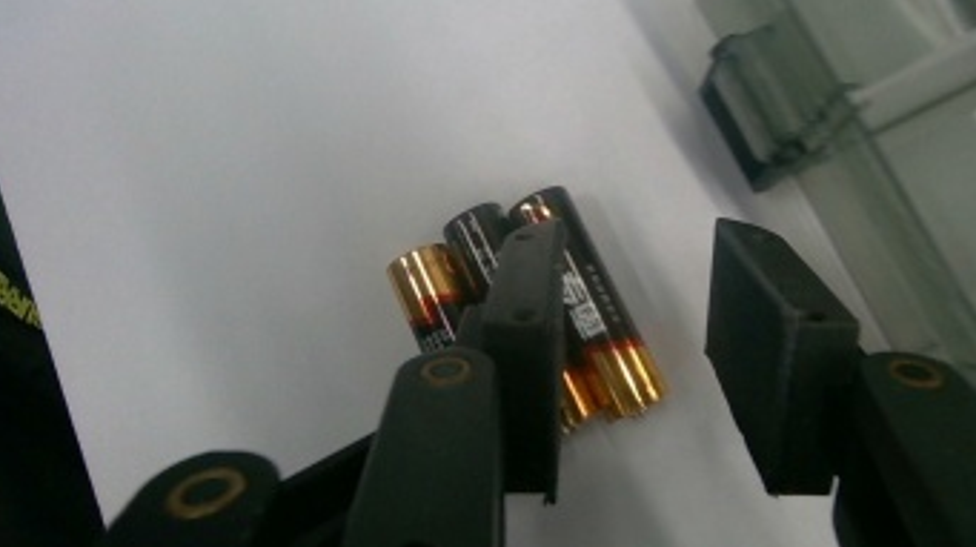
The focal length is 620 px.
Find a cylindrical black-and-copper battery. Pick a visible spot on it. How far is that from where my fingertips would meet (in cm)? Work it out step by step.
Where the fingertips would meet: pixel (629, 282), depth: about 11.2 cm
Cylindrical black-and-copper battery: pixel (422, 273), depth: about 12.9 cm
Forward = object depth - fingertip depth = 12.9 - 11.2 = 1.7 cm
Right of the fingertips: about -4.1 cm
Down from the fingertips: about -0.1 cm
Straight-line distance = sqrt(forward^2 + right^2 + down^2) = sqrt(1.7^2 + (-4.1)^2 + (-0.1)^2) = 4.4 cm
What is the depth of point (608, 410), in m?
0.124
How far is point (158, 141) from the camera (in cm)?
15.3
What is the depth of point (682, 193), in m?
0.141
